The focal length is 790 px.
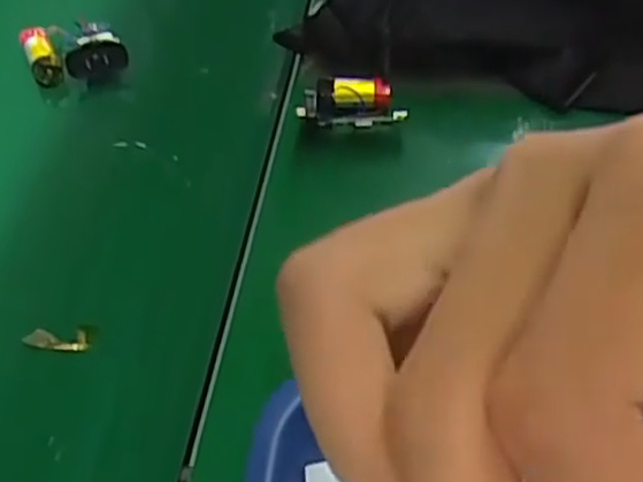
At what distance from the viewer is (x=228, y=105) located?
43.6 cm

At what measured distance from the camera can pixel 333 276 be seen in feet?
0.425

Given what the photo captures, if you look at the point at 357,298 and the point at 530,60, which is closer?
the point at 357,298

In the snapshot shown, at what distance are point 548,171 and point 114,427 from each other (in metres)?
0.237

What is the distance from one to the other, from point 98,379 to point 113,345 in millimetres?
16

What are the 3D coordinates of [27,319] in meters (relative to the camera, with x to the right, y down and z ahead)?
(-0.128, 0.034, 0.345)

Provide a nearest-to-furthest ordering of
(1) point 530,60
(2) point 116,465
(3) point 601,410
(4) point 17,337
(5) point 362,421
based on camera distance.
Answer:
(3) point 601,410 → (5) point 362,421 → (2) point 116,465 → (4) point 17,337 → (1) point 530,60

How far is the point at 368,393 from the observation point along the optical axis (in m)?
0.124

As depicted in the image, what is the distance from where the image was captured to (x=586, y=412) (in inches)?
3.89

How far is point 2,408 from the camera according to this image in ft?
1.046

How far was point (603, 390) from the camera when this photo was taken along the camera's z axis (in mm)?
99

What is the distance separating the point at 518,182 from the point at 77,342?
25.4cm

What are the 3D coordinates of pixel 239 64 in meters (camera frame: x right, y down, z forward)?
(-0.046, -0.100, 0.449)

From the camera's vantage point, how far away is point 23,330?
340mm

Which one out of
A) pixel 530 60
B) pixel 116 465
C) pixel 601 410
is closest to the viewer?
pixel 601 410

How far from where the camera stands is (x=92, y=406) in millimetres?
320

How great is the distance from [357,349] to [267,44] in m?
0.348

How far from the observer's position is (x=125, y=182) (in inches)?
15.67

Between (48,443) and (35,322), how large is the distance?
59 mm

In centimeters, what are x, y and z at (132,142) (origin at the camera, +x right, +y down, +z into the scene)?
(-9.9, -5.2, 41.7)

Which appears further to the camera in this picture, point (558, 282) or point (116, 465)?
point (116, 465)

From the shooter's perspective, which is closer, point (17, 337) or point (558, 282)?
point (558, 282)

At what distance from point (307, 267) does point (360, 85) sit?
28.9 centimetres
